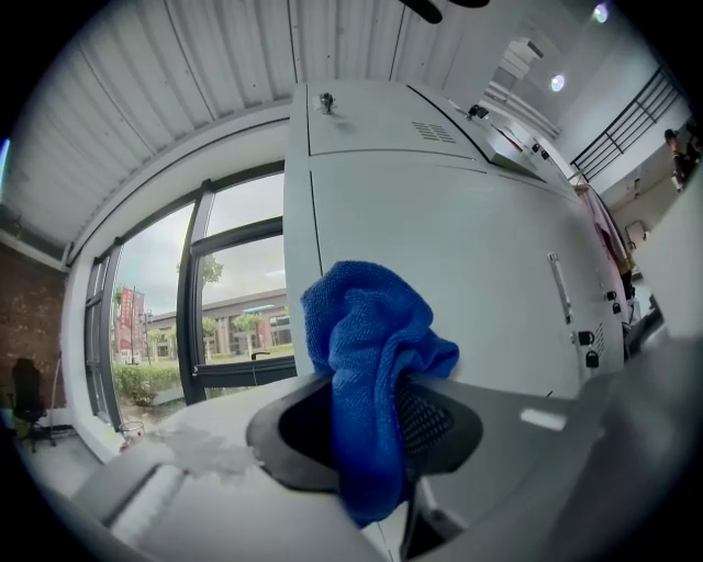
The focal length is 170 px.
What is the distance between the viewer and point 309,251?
0.137 metres

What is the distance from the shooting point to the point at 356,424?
7.2 cm

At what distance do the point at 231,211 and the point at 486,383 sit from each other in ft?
5.288

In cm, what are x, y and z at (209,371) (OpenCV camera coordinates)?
(-82.9, 49.5, 69.8)

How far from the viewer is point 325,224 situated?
14.5cm

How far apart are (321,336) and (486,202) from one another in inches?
9.61

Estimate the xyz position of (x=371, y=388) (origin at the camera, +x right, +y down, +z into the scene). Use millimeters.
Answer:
(9, 53, 76)

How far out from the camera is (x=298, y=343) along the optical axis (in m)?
0.117

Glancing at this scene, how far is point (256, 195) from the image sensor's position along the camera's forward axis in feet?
3.667

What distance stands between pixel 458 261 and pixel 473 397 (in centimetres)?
12.4

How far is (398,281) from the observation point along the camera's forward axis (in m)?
0.097

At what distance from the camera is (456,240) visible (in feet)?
0.486

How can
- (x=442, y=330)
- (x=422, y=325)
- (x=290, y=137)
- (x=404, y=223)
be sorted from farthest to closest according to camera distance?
(x=290, y=137) > (x=404, y=223) > (x=442, y=330) > (x=422, y=325)

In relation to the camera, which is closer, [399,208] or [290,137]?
[399,208]

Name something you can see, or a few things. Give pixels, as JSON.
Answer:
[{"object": "window", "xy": [236, 296]}]

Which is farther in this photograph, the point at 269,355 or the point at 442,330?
the point at 269,355

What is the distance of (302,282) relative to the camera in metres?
0.129

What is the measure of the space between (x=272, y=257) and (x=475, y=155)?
106.4 centimetres
